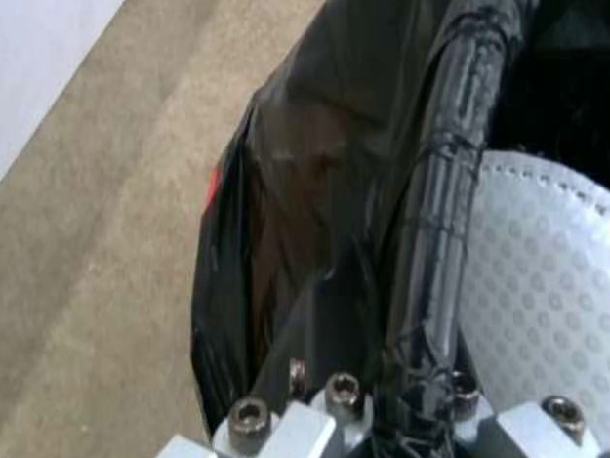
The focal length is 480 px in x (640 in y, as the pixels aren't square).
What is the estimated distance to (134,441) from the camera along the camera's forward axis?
0.477 m

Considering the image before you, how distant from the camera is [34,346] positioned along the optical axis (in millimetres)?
492

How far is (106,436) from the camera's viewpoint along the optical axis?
0.472 metres

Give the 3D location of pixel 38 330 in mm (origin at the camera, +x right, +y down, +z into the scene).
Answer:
(-274, 79, 500)

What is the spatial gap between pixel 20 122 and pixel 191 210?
0.197 meters

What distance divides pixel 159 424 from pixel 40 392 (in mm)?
116

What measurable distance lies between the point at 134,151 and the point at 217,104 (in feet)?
0.440

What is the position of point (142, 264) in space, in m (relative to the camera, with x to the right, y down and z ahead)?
(-0.188, 0.031, 0.564)

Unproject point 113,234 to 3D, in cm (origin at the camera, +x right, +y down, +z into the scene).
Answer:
(-22.3, 0.6, 57.1)

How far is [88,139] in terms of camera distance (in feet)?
2.027

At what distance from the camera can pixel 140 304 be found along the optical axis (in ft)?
1.777

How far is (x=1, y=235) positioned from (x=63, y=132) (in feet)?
0.418

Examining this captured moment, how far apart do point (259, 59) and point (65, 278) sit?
1.276 ft

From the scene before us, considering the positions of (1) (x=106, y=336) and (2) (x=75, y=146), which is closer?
(1) (x=106, y=336)

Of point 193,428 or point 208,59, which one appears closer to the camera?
point 193,428

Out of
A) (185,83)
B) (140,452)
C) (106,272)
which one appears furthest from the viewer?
(185,83)

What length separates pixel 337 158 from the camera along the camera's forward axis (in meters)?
0.110

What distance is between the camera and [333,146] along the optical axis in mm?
111

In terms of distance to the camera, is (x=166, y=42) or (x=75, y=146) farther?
(x=166, y=42)

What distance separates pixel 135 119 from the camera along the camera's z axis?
2.135ft

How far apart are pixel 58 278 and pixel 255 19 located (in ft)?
1.479

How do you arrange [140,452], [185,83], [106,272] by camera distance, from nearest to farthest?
[140,452], [106,272], [185,83]

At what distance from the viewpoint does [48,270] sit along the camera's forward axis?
0.531 metres
